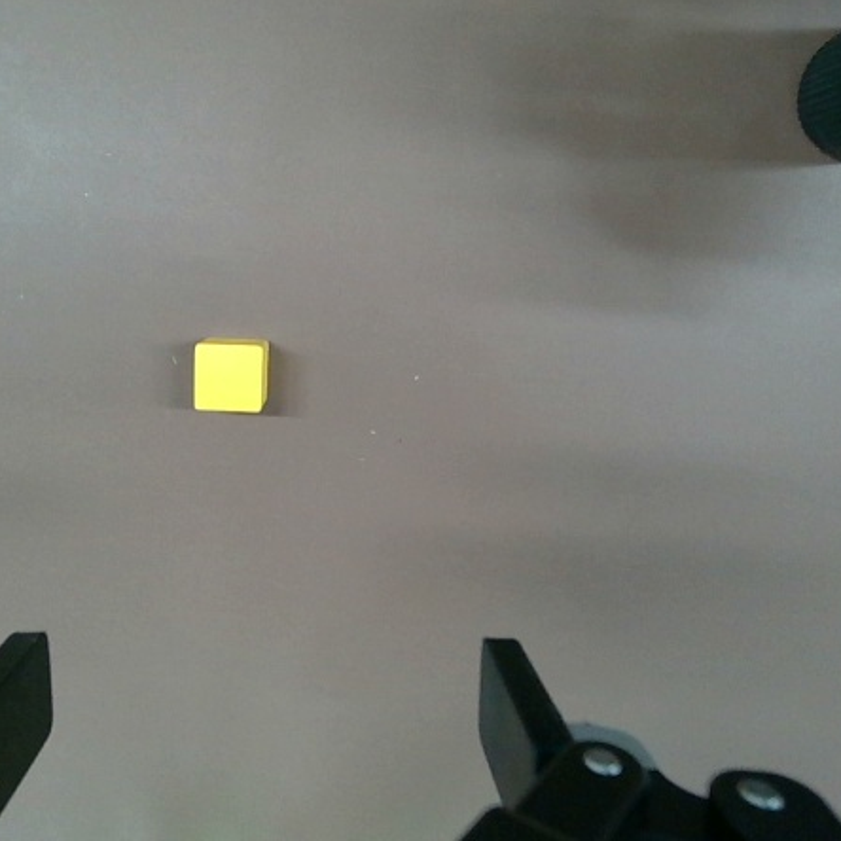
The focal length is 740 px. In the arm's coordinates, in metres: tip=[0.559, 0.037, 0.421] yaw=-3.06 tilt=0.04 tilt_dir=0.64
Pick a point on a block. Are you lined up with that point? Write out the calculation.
Block: pixel (230, 377)
Where the gripper would land: (319, 392)
Gap right in the picture ≈ -0.063 m
Gap up in the picture ≈ 0.018 m
Picture right, in the arm's axes = (cos(yaw), sin(yaw)) = (cos(-3.06), sin(-3.06)) = (-0.997, -0.082)
Picture up, in the arm's axes = (-sin(yaw), cos(yaw)) = (0.082, -0.997)
Move = gap right × picture right + gap up × picture up = -0.063 × (-0.997, -0.082) + 0.018 × (0.082, -0.997) = (0.064, -0.013) m
Goal = tip + move = (0.559, 0.037) + (0.064, -0.013) = (0.623, 0.024) m
Distance to move = √(0.064² + (-0.013)²) = 0.065 m
Lined up (within 0.02 m)? 0.065 ≥ 0.02, so no
